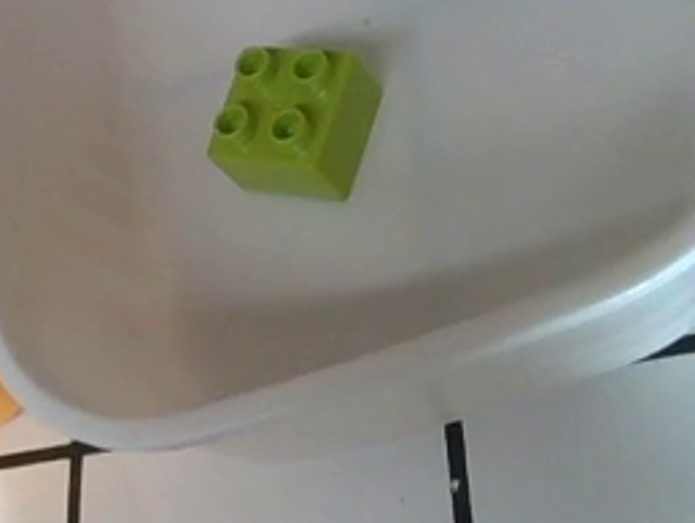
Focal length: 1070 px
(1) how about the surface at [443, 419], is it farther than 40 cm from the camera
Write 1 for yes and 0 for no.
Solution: 0
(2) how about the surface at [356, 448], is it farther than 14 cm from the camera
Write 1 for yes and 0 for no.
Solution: 1
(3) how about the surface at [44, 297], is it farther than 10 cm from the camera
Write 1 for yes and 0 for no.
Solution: 1
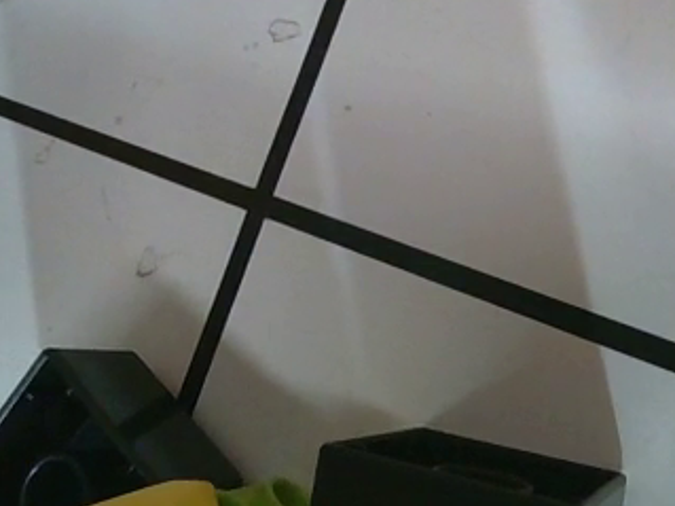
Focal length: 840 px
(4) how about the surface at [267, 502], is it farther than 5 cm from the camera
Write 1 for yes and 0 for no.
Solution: 1
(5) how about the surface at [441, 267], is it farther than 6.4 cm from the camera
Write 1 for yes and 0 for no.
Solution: 1
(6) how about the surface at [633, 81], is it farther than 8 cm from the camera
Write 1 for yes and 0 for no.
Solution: 1
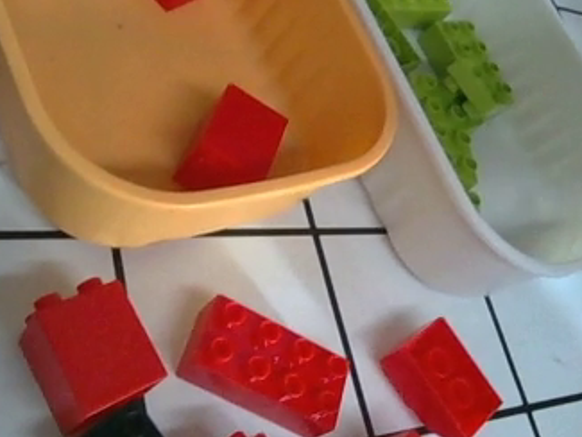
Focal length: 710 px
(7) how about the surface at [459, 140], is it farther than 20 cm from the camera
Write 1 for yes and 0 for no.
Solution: 1
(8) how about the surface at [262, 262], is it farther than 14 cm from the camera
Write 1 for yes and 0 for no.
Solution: 1
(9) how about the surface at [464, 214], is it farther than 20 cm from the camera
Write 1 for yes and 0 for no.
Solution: 1
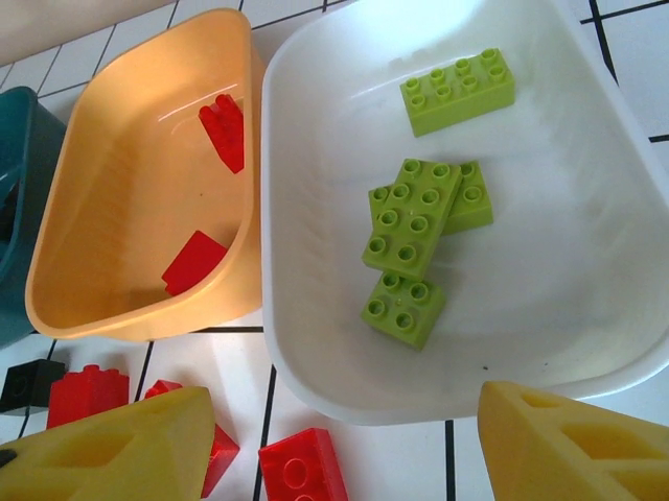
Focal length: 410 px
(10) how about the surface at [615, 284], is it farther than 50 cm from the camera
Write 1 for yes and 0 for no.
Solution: 0
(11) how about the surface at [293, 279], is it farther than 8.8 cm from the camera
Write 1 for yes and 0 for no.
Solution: 1
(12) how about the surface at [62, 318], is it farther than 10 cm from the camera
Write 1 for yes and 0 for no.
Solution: 1
